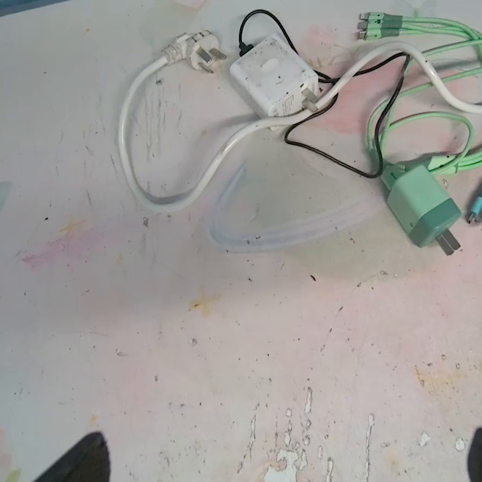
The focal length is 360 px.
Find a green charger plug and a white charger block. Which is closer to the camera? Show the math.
Green charger plug: at (418, 209), depth: about 25.9 cm
White charger block: at (271, 76), depth: about 30.9 cm
Depths: 25.9 < 30.9
Closer: green charger plug
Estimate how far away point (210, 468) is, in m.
0.26
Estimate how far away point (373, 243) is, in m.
0.29
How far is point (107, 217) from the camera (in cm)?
32.0
